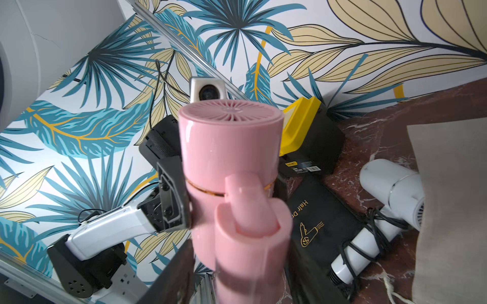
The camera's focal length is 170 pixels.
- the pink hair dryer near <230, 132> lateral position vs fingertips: 5 mm to the left
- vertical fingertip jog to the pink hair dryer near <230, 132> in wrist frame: 58 mm up
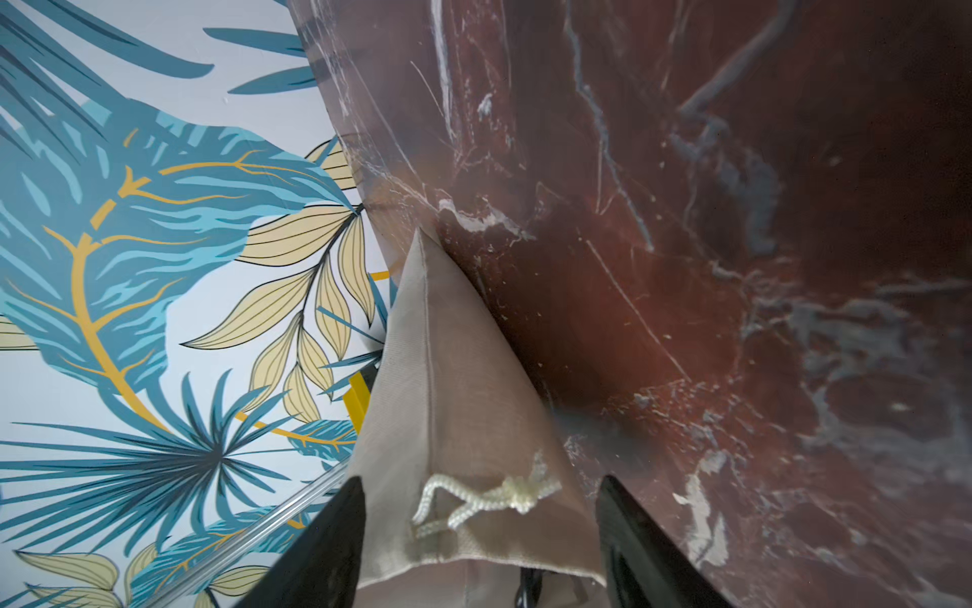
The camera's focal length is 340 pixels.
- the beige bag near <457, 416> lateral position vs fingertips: 10 mm to the left
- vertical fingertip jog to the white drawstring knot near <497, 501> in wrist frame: 14 mm down
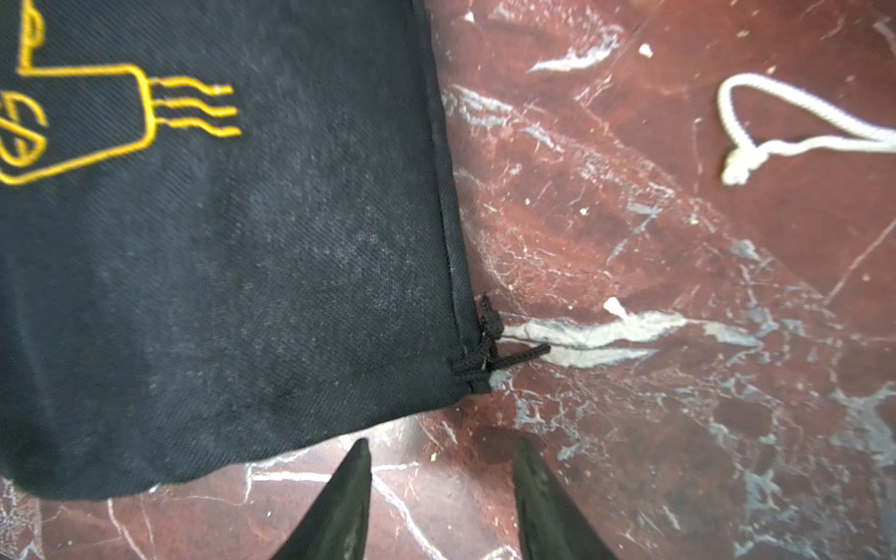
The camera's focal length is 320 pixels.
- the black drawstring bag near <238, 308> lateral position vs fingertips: 60 mm to the left
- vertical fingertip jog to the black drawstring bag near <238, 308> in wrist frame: 39 mm up
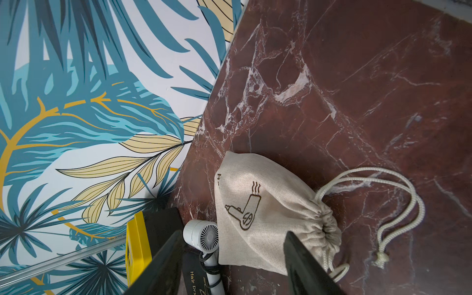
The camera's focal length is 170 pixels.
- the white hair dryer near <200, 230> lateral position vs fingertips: 79 mm to the left
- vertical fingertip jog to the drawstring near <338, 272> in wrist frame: 150 mm down
